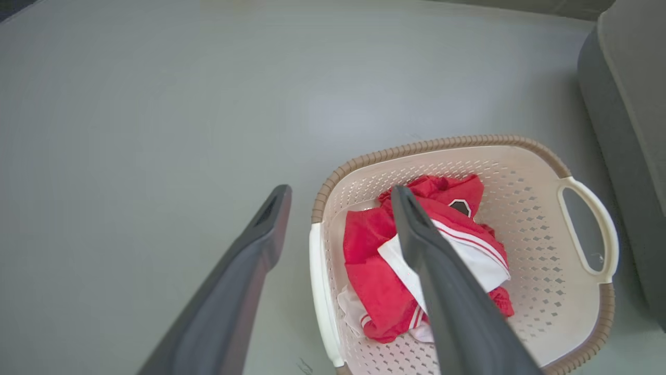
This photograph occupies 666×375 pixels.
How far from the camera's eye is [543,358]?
0.700 ft

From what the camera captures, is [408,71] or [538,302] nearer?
[538,302]

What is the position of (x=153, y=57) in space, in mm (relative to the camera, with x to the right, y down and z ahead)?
(-278, -190, 387)

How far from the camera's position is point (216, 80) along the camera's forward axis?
387 millimetres

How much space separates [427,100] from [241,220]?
345mm

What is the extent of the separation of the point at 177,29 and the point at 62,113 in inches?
8.32

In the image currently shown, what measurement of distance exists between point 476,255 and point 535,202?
86 mm

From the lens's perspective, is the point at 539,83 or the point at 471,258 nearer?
the point at 471,258

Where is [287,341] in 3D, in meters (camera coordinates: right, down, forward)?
(-0.053, 0.198, 0.303)

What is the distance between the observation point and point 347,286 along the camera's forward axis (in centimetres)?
28.5

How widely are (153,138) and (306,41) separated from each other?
28.1 cm

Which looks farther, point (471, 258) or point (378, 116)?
point (378, 116)

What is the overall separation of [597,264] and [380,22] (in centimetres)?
52.3

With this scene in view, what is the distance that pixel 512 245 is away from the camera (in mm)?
304

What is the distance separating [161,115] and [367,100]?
0.309 m

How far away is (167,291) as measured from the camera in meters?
0.303

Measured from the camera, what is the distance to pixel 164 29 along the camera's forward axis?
402mm

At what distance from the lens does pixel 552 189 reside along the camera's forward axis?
0.836 ft

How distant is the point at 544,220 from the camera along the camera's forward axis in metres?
0.267

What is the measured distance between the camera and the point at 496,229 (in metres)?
0.321

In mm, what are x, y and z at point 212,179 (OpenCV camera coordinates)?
(-164, 1, 346)
